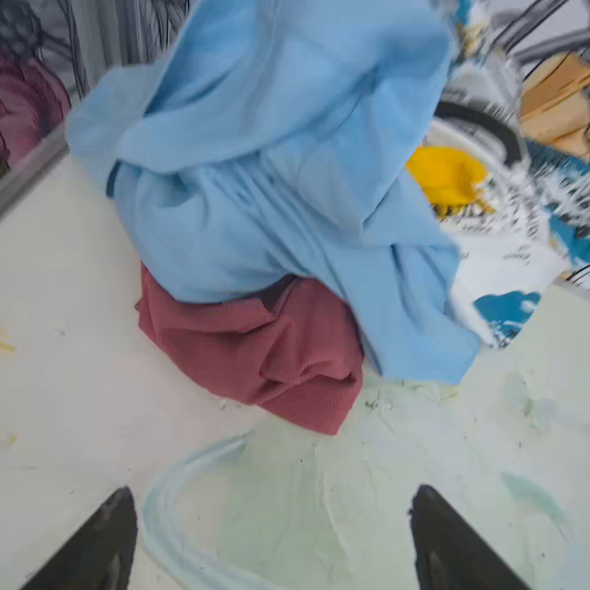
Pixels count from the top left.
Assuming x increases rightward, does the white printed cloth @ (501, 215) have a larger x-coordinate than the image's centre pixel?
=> yes
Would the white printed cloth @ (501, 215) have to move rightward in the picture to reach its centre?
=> no
